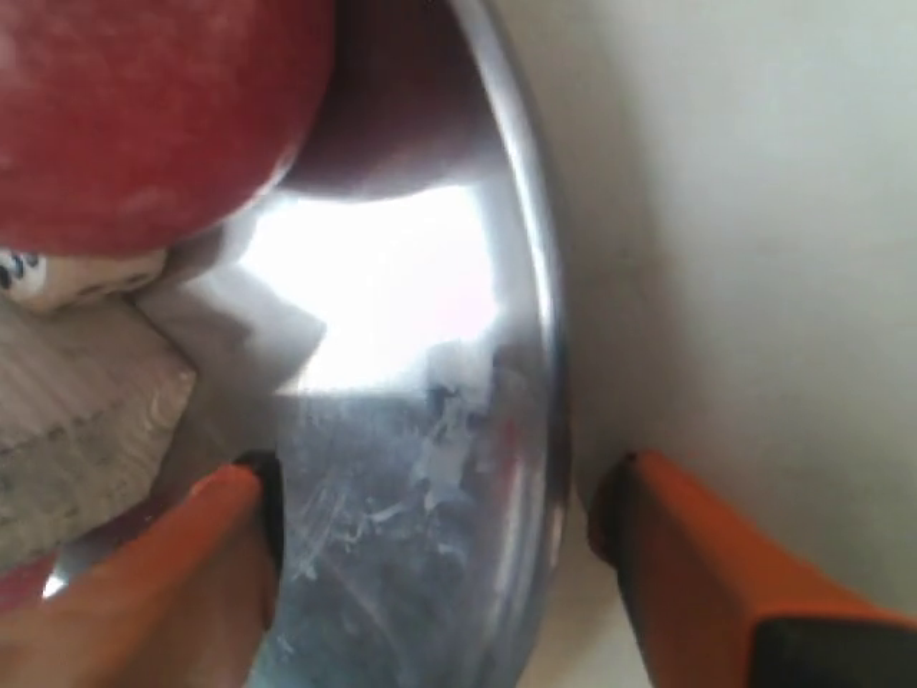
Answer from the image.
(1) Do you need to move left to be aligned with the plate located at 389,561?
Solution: yep
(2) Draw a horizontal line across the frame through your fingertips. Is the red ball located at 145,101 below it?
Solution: nope
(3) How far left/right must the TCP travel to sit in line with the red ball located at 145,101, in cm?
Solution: left by 4.0 centimeters
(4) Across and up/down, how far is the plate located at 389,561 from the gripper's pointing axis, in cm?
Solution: left by 1.4 centimeters, then down by 3.4 centimeters
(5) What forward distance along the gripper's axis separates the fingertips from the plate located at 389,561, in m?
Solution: 0.027 meters
